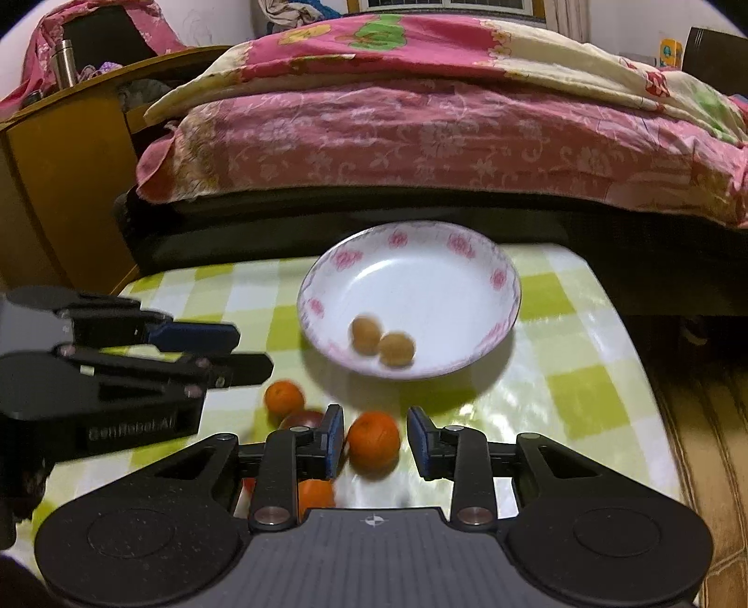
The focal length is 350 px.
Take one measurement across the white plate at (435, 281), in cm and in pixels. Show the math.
Physical size ≈ 17.7 cm
Edge pixels: (298, 308), (520, 292)
Size in the image = √((520 − 298)² + (308 − 292)²) = 223 px
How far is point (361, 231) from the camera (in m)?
0.35
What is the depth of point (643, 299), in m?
0.36
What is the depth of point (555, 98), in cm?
26.4
